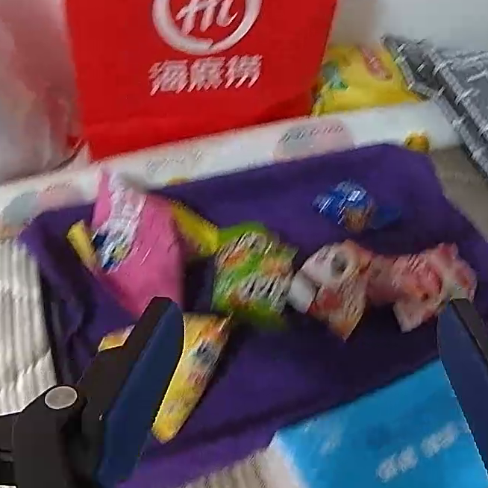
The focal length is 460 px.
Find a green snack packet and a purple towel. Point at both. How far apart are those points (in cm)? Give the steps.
Green snack packet: pixel (254, 266), depth ≈ 28.6 cm
Purple towel: pixel (271, 380), depth ≈ 28.1 cm
Gap in the image plane ≈ 7.7 cm
Depth gap = 28.6 − 28.1 = 0.5 cm
Distance = √(gap in the image plane² + depth gap²) = √(7.7² + 0.5²) = 7.7 cm
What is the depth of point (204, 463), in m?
0.214
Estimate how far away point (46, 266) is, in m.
0.277
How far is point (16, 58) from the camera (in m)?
0.321
